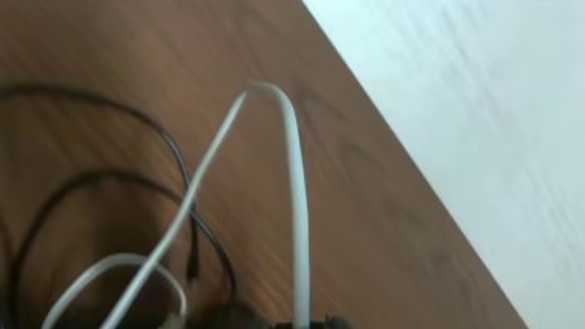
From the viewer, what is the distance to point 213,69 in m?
0.476

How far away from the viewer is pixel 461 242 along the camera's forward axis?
0.786 metres

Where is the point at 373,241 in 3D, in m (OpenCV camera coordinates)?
(0.098, 0.094, 0.612)

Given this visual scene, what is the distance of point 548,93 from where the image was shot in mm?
569

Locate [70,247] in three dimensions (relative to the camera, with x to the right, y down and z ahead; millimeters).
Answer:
(-152, 57, 346)

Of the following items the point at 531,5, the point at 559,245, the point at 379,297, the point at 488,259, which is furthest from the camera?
the point at 488,259

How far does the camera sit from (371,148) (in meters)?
0.650

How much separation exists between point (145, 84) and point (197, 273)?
16.2 cm

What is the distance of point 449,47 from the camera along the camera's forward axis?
0.573 m

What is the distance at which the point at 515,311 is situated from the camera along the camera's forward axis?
0.891 metres

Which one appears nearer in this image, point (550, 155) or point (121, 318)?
point (121, 318)

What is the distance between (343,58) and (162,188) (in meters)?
0.323

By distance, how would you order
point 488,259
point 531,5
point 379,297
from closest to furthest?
point 531,5 < point 379,297 < point 488,259

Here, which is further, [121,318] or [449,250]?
[449,250]

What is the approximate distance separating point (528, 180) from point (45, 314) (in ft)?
1.929

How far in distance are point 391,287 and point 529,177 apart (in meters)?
0.239

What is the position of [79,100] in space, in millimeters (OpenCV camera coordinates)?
(-156, -47, 372)

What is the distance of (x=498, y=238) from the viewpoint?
76.3cm

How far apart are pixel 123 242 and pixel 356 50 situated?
1.236 feet

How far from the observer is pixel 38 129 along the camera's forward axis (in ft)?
1.135

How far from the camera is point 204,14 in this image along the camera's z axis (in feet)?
1.579

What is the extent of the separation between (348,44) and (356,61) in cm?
2.5

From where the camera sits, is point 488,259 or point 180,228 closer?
point 180,228
